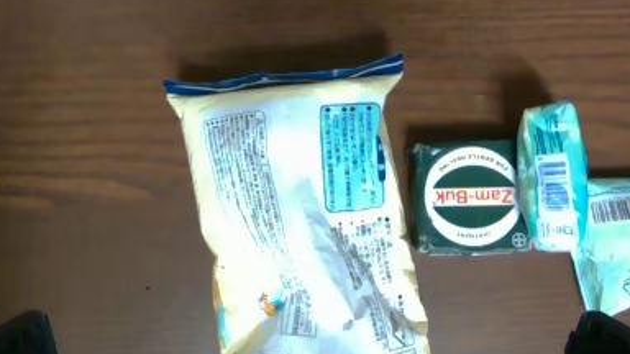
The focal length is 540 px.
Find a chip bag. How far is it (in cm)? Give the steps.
Location: (312, 267)
Endpoints: (214, 277), (411, 251)
Apparent size = sqrt((411 - 214)^2 + (277 - 251)^2) = 199 px
Real size ≈ 11.1 cm
Distance from the camera = focal length * real size / apparent size = 540 * 11.1 / 199 = 30.1 cm
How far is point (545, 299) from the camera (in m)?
0.316
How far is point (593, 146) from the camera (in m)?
0.326
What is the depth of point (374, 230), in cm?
29.6
